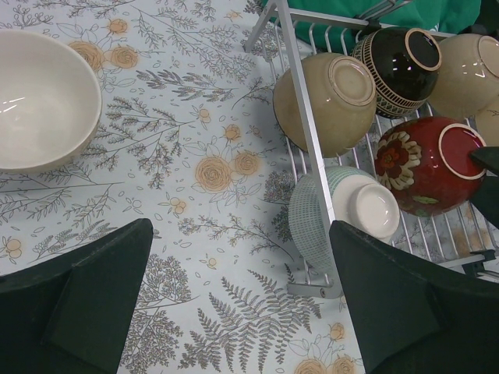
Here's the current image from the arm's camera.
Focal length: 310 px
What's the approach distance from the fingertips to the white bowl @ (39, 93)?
About 16.3 cm
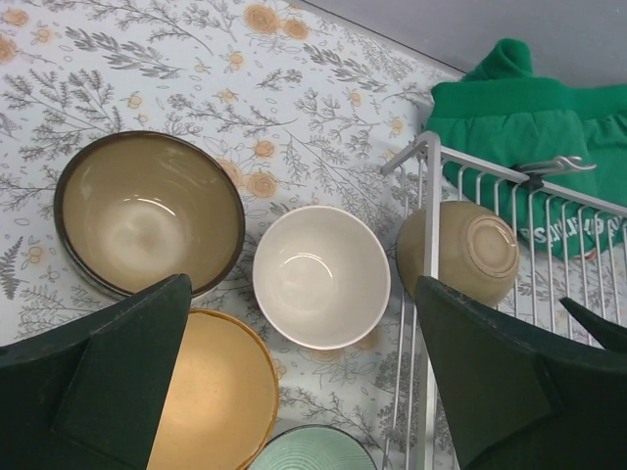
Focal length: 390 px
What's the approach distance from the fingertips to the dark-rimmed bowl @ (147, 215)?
About 10.5 cm
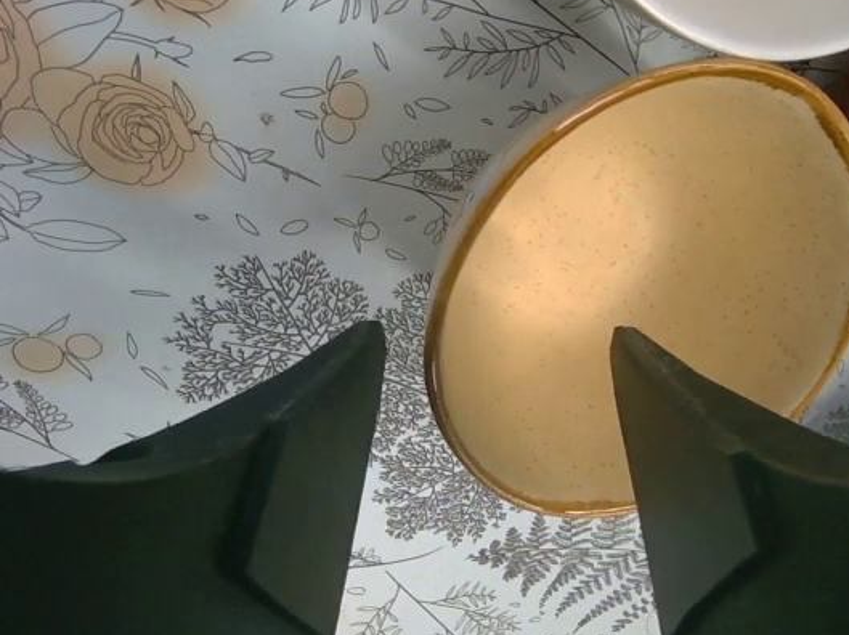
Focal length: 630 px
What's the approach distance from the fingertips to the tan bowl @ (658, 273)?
About 3.9 cm
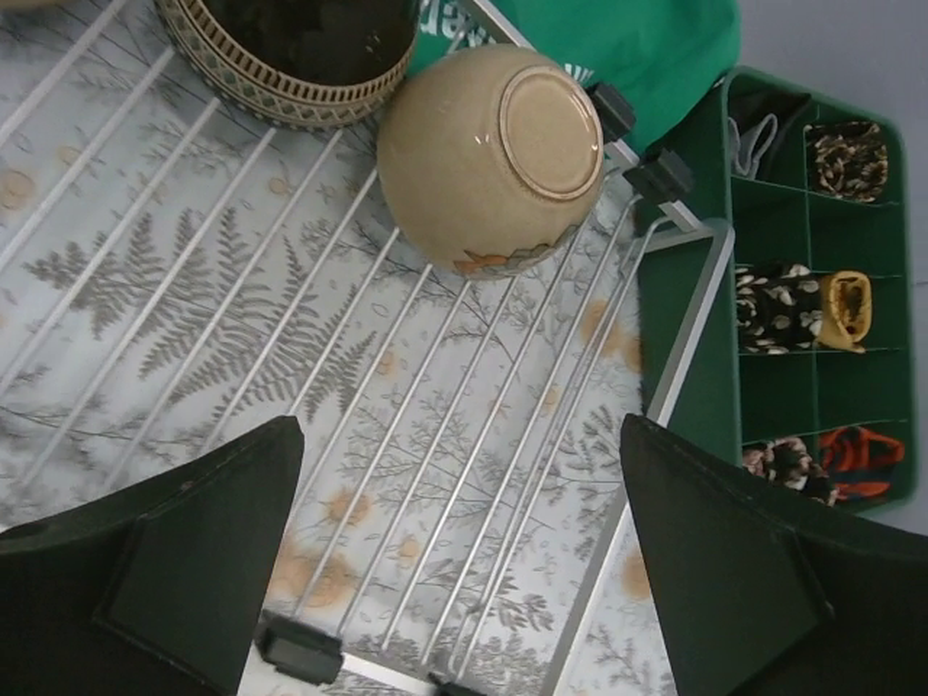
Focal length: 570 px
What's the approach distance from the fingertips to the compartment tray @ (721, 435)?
About 10.6 cm
